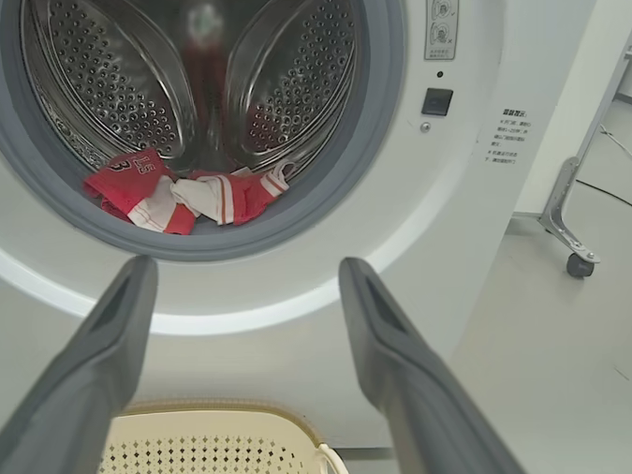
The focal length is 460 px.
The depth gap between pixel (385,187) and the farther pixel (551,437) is 31.3 cm.
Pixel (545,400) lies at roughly 79.6 cm from the camera.
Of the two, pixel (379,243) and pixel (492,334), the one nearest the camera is pixel (379,243).
